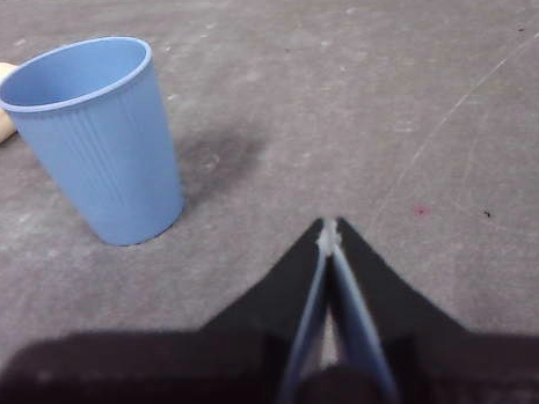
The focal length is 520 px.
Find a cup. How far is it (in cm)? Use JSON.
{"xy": [82, 102], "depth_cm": 24.9}
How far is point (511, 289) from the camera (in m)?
0.250
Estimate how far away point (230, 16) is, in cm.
62.4
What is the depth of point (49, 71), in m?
0.302
